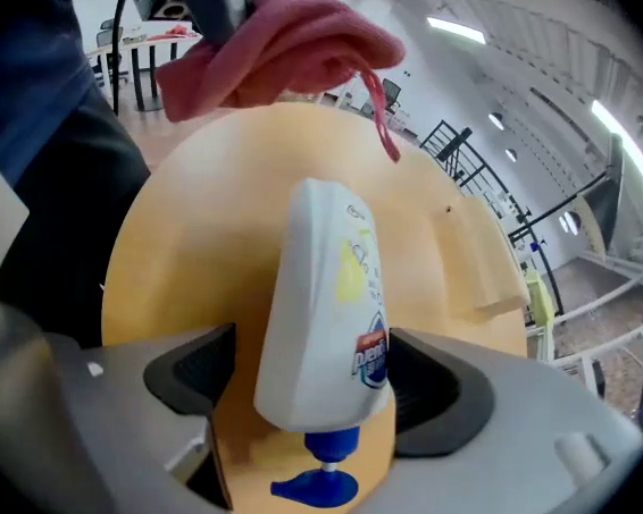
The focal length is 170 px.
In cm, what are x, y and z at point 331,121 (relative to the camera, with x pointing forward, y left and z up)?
(33.4, -2.6, 31.6)

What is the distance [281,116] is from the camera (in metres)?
0.260

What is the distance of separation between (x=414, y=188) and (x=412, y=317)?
0.924ft

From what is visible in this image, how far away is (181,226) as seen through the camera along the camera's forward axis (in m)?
0.121

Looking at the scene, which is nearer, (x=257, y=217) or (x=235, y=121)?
(x=257, y=217)

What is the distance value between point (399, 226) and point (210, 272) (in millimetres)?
243

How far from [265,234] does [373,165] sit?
26.8 cm

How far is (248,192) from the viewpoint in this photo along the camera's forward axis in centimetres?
16.2

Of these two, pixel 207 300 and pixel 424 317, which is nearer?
pixel 207 300

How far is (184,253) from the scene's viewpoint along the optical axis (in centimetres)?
11.5

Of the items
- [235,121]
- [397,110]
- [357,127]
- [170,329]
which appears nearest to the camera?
[170,329]

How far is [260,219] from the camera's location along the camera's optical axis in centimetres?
15.5

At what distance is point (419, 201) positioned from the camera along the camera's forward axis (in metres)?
0.315

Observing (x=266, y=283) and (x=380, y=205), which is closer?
(x=266, y=283)

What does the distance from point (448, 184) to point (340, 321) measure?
0.674m

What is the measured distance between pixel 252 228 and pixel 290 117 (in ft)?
0.909

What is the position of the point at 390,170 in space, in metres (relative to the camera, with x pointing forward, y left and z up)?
(0.323, -0.147, 0.180)

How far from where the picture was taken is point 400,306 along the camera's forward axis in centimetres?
17.6

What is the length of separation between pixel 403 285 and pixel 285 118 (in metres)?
0.346

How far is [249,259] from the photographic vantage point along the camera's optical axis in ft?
0.445

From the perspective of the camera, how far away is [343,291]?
2.92 inches

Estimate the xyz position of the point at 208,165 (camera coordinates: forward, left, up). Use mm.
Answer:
(154, 127, 103)

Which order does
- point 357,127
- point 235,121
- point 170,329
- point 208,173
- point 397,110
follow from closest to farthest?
point 170,329 → point 208,173 → point 235,121 → point 357,127 → point 397,110
